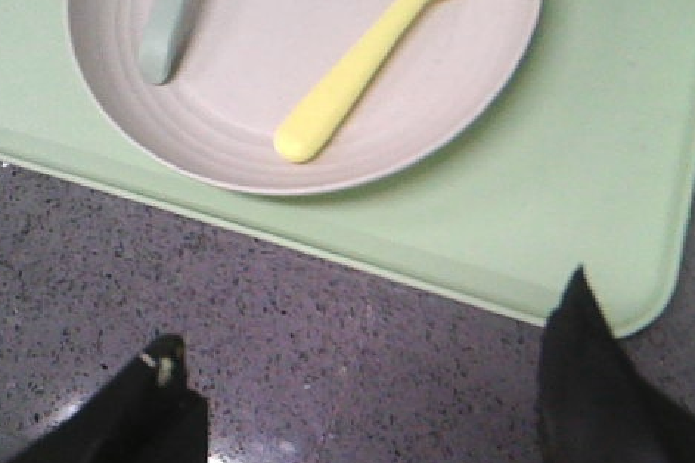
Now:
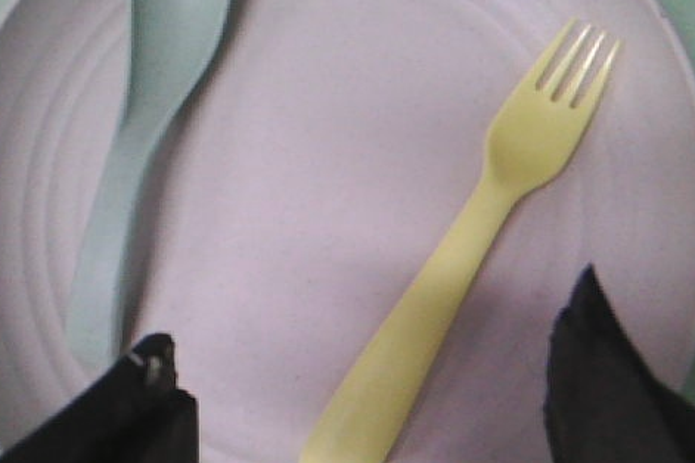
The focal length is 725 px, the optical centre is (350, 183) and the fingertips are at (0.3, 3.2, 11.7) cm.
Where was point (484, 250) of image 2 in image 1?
[404, 27]
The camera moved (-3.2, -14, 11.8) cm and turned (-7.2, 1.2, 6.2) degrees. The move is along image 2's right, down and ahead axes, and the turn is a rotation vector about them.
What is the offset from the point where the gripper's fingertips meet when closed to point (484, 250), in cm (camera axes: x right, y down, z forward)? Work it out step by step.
In image 1: (404, 27)
Lens distortion: small
Without the rotation = (404, 27) rotated by (7.2, -1.2, -6.2) degrees = (368, -75)
Disparity in y = -75 - 250 = -325 px
Pixels from centre = -75 - 183 = -258 px
Depth = (focal length * move down - pixels from centre * move ahead) / disparity = (725 * (-14) - (-258) * 11.8) / (-325) = (-10150 - (-3044.4)) / (-325) = -7105.6 / (-325) = 21.9 cm
Right of the camera = (x - centre x) * depth / focal length = (484 - 350) * 21.9 / 725 = 4.0 cm
Down from the camera = (y - centre y) * depth / focal length = (250 - 183) * 21.9 / 725 = 2.0 cm
From the fingertips = (right, down, depth) - fingertips = (4.0, 2.0, 21.9) - (0.3, 3.2, 11.7) = (3.7, -1.2, 10.2) cm
Between the fingers? no
